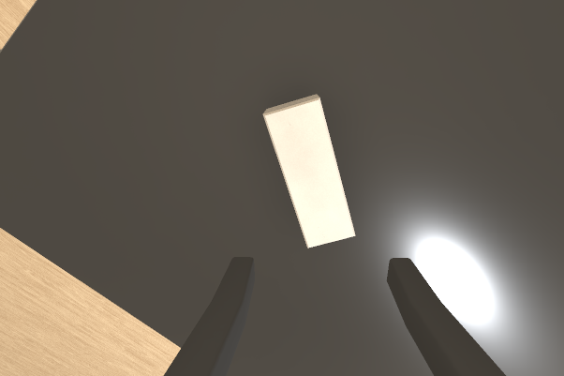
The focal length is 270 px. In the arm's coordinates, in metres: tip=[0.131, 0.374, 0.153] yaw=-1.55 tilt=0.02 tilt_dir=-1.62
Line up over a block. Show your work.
Block: at (310, 170)
Spot straight below the gripper: (310, 192)
Error right in the image ≈ -0.001 m
Error up in the image ≈ 0.017 m
Image right, in the arm's axes = (cos(yaw), sin(yaw)) = (cos(-1.55), sin(-1.55)) = (0.021, -1.000)
Image up, in the arm's axes = (-sin(yaw), cos(yaw)) = (1.000, 0.021)
Move = error right * image right + error up * image up = -0.001 * (0.021, -1.000) + 0.017 * (1.000, 0.021) = (0.017, 0.001) m
New position = tip + move = (0.131, 0.374) + (0.017, 0.001) = (0.148, 0.375) m
Length of the move = sqrt(0.017^2 + 0.001^2) = 0.017 m
Lined up to begin with (within 0.02 m)? 0.017 < 0.02, so yes
